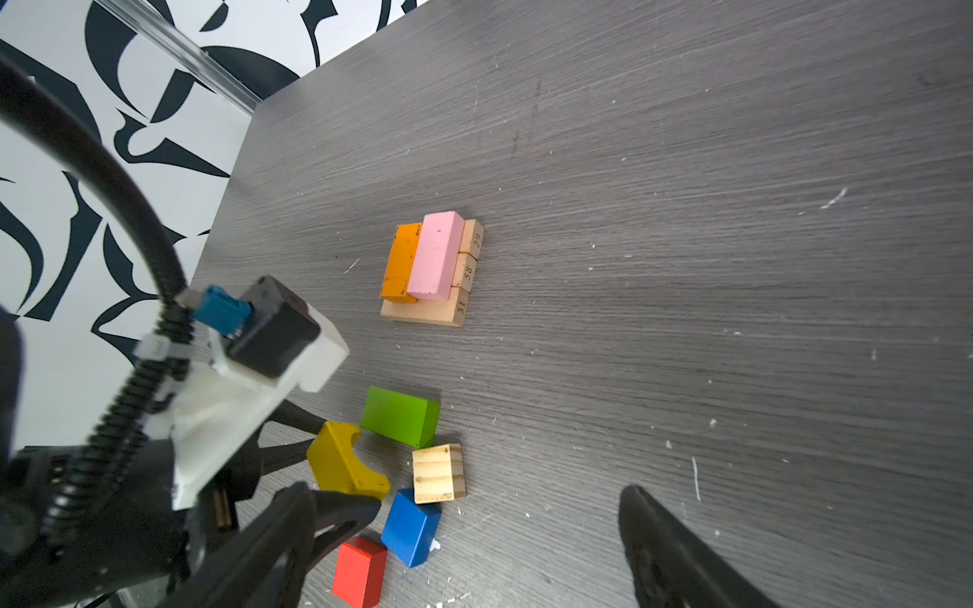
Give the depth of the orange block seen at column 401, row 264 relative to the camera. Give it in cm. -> 26.4
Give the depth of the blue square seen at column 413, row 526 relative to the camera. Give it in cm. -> 20.8
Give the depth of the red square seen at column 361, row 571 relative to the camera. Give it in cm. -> 21.9
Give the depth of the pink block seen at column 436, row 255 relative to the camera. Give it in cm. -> 24.5
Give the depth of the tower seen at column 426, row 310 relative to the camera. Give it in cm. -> 25.4
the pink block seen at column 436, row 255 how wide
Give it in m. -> 0.032
